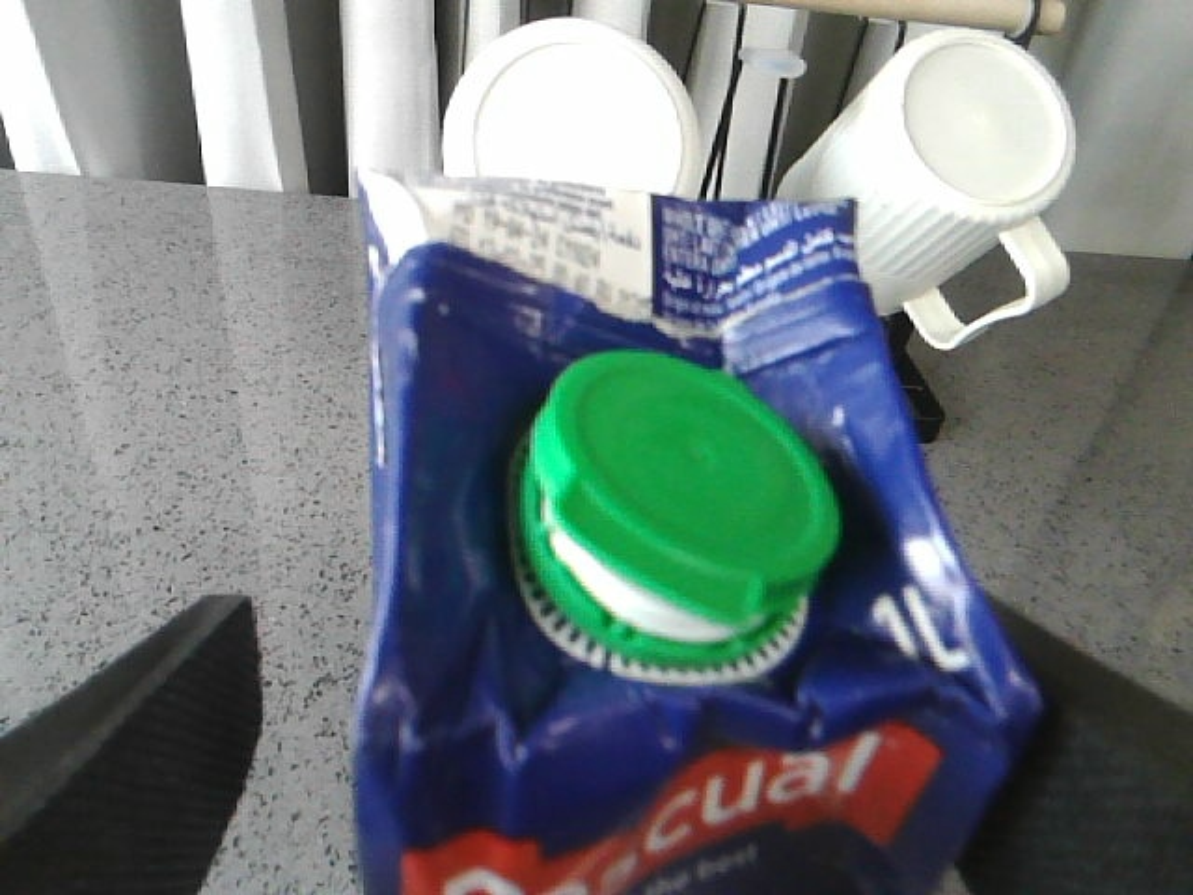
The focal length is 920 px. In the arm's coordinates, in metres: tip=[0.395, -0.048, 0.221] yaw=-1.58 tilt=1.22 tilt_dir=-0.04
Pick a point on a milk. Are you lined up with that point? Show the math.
Milk: pixel (671, 618)
Where the gripper would land if it went straight down: (593, 671)
Offset right in the picture ≈ 0.003 m
Offset up in the picture ≈ -0.017 m (measured parallel to the ground, though from here the point appears above the landing spot)
Picture right, in the arm's axes = (cos(yaw), sin(yaw)) = (cos(-1.58), sin(-1.58)) = (-0.009, -1.000)
Picture up, in the arm's axes = (-sin(yaw), cos(yaw)) = (1.000, -0.009)
Move = offset right * picture right + offset up * picture up = 0.003 * (-0.009, -1.000) + (-0.017) * (1.000, -0.009) = (-0.017, -0.003) m
Goal = tip + move = (0.395, -0.048) + (-0.017, -0.003) = (0.378, -0.051) m
Length of the move = sqrt((-0.017)^2 + (-0.003)^2) = 0.017 m
Lined up (within 0.02 m)? 0.017 < 0.02, so yes
